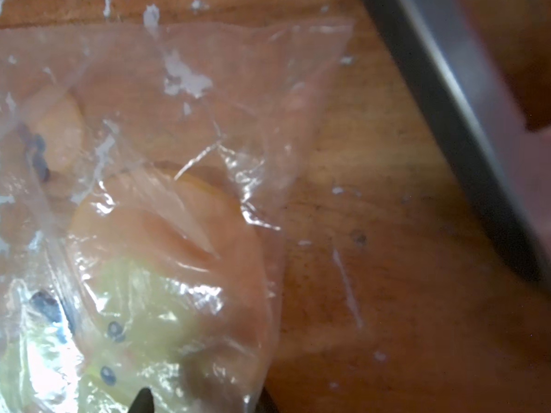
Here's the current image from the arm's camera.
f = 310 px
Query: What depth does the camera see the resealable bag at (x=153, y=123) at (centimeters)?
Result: Around 9.8 cm.
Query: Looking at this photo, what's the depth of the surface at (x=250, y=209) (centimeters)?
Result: Its depth is about 9.4 cm.
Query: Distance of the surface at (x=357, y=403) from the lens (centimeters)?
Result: Maybe 9.2 cm.
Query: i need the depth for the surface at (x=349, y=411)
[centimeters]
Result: 9.3 cm or so.
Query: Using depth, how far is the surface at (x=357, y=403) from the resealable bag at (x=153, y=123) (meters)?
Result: Around 0.100 m, point to point.
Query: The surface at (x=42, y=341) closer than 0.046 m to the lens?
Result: No
